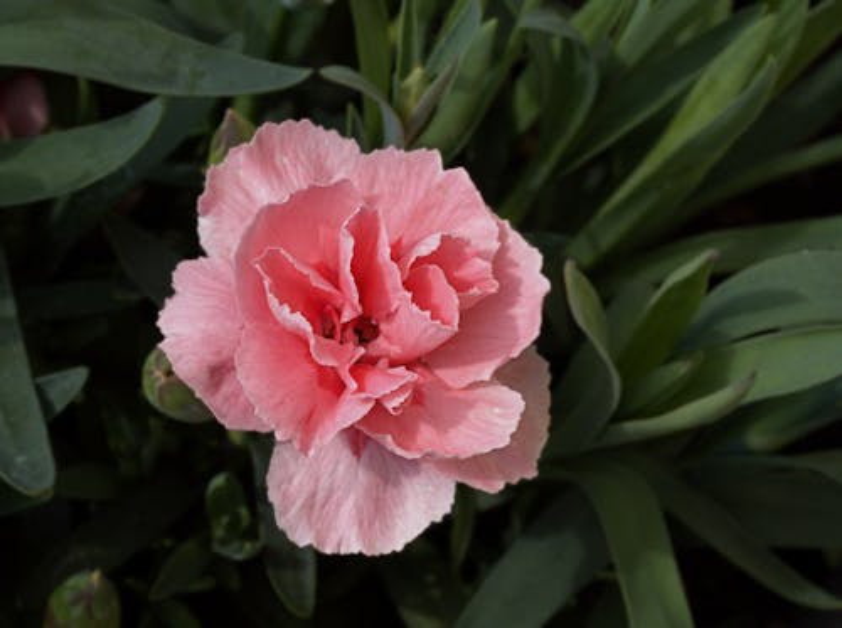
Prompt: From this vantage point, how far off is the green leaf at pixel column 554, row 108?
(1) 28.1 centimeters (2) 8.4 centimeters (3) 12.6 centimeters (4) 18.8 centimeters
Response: 1

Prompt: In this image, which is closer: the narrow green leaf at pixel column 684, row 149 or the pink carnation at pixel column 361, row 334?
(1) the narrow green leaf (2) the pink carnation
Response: 2

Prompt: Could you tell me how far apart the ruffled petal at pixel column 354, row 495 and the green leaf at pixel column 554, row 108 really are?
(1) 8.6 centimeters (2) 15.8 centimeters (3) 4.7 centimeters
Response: 1

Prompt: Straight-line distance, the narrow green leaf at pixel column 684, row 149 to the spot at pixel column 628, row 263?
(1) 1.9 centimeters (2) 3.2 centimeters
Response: 2

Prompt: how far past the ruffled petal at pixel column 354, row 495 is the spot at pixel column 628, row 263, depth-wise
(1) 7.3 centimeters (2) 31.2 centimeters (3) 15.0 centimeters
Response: 1

